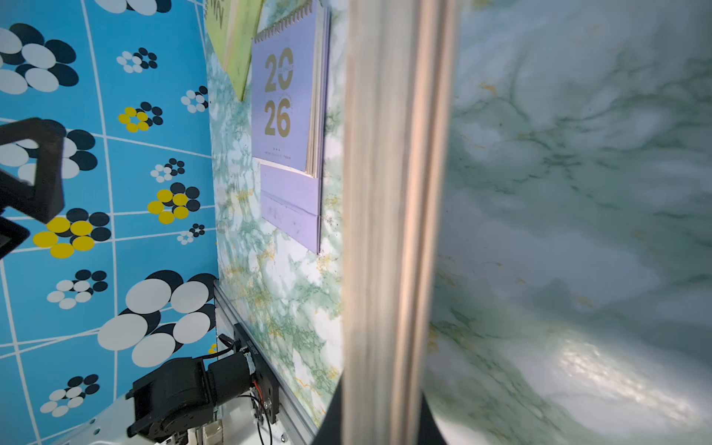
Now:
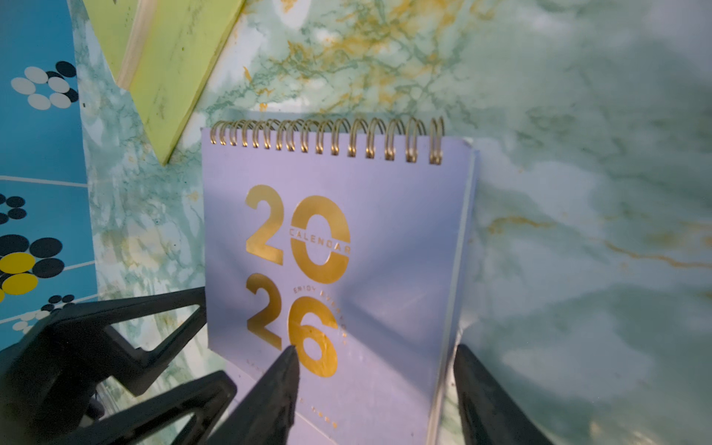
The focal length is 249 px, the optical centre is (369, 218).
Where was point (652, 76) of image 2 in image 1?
out of view
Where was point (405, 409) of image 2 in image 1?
[310, 119]
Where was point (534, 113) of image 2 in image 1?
out of view
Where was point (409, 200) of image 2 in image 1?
[303, 27]
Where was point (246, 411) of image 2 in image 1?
on the gripper
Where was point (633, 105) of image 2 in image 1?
out of view
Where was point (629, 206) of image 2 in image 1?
out of view
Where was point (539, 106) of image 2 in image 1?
out of view
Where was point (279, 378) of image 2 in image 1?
on the gripper
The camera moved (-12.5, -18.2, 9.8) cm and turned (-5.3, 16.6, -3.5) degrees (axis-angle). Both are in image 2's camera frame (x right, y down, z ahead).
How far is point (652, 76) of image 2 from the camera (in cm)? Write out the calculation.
Match in image 1: out of view, so can't triangulate
Depth by eye ≈ 6.5 cm
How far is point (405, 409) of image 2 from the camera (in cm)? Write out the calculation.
Match in image 1: (310, 119)
Lens distortion: small, but non-square pixels can throw off triangulation
Depth by eye ≈ 9.9 cm
